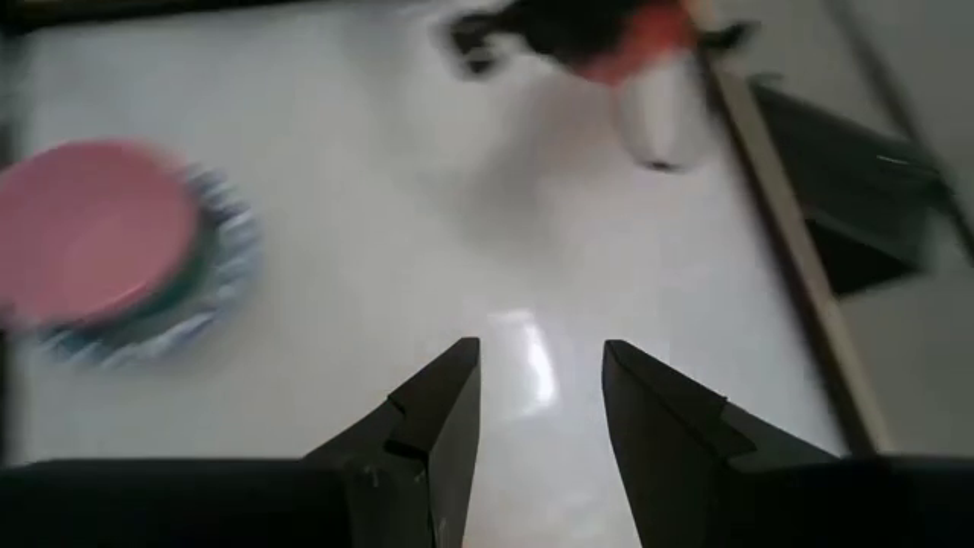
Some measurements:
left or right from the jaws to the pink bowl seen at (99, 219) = Left.
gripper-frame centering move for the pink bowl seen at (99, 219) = Left: 30 cm and down: 3 cm.
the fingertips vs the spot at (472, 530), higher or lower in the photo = Higher.
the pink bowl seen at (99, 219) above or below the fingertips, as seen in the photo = Above.
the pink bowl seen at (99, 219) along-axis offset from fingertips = 26 cm.
